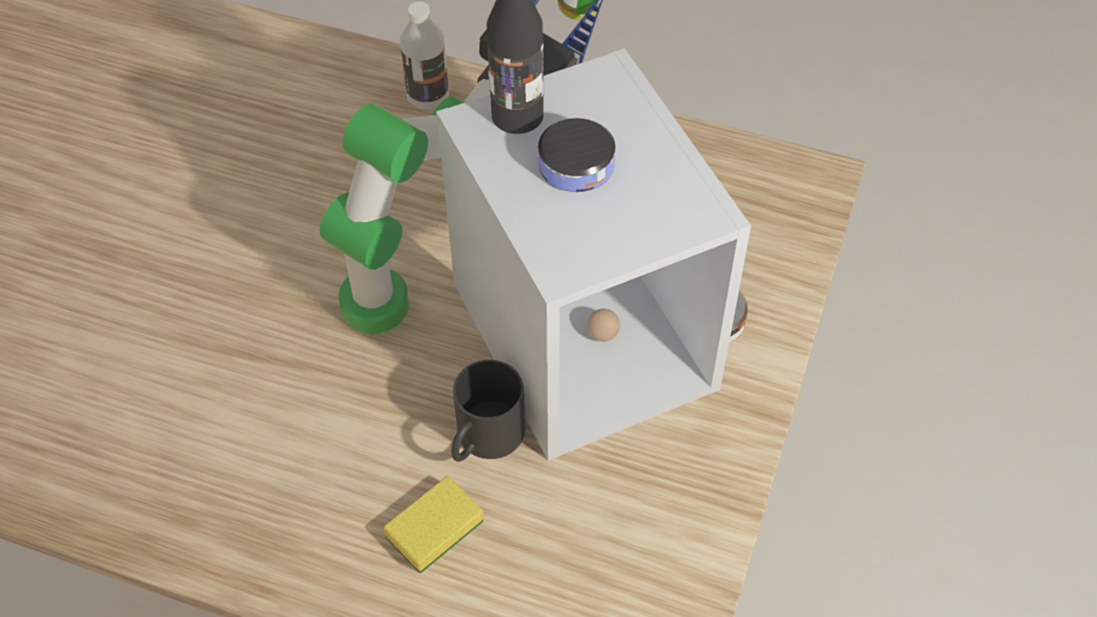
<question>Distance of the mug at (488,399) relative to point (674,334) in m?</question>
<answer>About 0.26 m</answer>
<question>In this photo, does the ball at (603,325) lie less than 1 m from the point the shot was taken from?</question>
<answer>No</answer>
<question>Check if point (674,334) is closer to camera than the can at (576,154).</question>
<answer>No</answer>
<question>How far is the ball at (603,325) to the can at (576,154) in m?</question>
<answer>About 0.32 m</answer>
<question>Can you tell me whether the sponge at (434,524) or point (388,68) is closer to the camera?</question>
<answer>The sponge at (434,524)</answer>
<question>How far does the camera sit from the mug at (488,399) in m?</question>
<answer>About 1.70 m</answer>
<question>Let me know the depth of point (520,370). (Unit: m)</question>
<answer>About 1.62 m</answer>
